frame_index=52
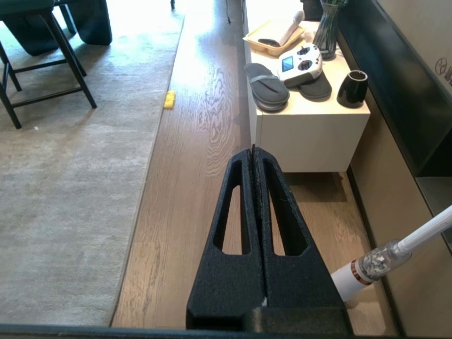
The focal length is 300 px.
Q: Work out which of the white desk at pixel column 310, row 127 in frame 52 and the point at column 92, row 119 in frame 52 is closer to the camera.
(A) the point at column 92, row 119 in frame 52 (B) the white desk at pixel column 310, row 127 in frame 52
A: (B)
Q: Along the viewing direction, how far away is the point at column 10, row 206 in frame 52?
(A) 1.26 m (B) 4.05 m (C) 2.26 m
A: (A)
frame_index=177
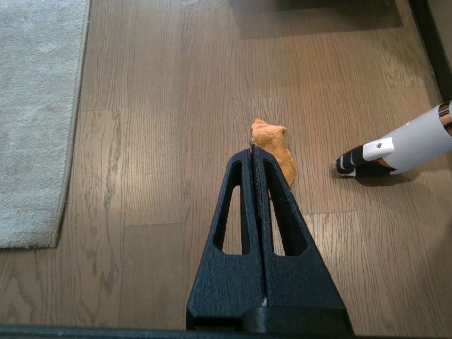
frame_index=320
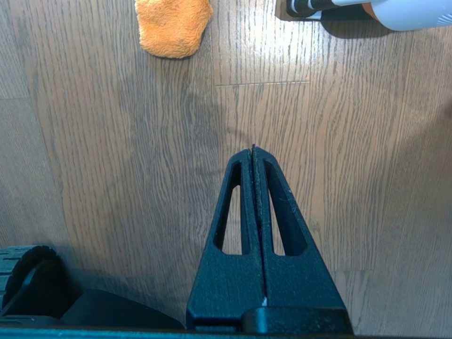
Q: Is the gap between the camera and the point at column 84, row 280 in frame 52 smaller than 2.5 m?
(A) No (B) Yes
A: (B)
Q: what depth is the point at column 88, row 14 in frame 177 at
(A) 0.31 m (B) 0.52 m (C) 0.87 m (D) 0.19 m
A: (C)
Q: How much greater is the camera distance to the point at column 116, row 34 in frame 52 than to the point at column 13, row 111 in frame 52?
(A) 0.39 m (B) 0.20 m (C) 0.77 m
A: (C)
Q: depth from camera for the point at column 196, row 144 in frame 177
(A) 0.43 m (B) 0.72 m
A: (B)
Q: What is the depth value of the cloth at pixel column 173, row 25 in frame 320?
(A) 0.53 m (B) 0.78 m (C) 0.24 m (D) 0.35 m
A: (D)
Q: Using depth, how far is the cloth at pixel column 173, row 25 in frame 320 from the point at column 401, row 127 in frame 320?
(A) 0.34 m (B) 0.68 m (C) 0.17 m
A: (A)
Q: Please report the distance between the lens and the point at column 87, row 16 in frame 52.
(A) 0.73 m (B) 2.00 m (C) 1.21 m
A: (B)
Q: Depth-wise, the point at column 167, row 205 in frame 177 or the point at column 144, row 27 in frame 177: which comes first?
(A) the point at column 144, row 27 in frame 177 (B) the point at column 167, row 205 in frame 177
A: (B)
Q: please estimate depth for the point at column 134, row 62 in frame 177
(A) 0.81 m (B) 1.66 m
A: (A)
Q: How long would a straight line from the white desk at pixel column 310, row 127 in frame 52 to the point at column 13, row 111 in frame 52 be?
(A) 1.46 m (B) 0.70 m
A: (A)
